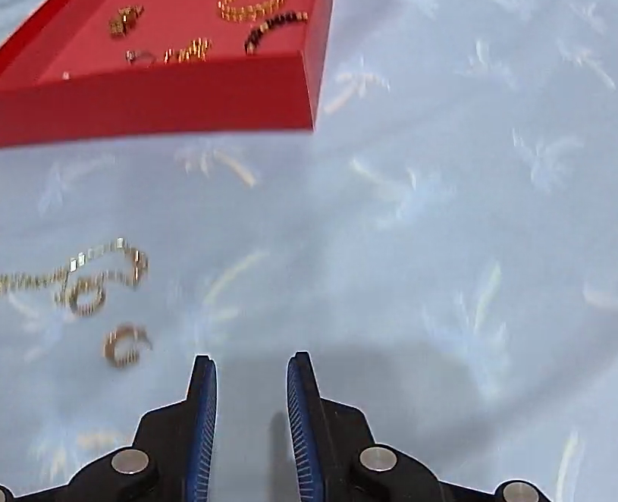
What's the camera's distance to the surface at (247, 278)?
19.4 centimeters
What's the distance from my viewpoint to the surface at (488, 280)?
18.2 centimeters
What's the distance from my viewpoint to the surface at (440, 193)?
21.0 centimeters
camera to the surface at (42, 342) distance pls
18.2 centimeters
